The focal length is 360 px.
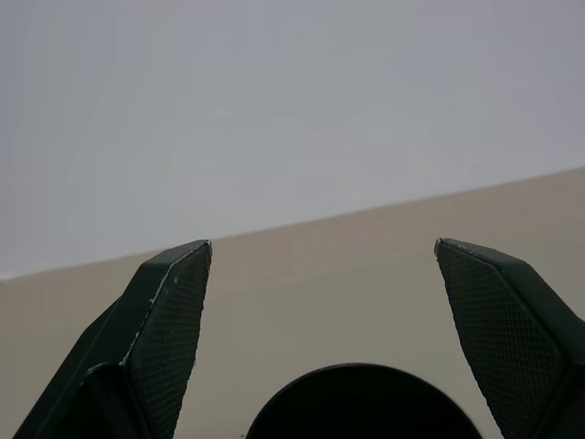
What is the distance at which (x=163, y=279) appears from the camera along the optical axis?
70 millimetres

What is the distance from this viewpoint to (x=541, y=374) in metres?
0.061

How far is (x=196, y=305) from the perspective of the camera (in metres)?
0.091

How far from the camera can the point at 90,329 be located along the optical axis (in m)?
0.062

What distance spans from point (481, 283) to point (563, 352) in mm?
23

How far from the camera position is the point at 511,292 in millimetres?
69

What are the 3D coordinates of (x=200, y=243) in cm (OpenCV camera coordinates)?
(-2.6, 0.6, 9.8)

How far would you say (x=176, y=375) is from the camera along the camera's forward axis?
0.074 metres

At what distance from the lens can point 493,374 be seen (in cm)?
7.6

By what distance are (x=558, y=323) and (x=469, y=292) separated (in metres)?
0.025

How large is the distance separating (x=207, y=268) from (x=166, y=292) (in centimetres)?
3.2

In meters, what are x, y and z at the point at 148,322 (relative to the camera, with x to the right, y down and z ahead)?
(-0.025, 0.017, 0.062)

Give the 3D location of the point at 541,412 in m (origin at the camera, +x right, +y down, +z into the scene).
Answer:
(0.043, 0.033, 0.062)

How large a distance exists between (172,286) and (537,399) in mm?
71

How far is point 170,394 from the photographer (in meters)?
0.071

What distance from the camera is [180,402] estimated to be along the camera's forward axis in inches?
3.04

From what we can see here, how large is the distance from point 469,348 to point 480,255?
0.93 inches
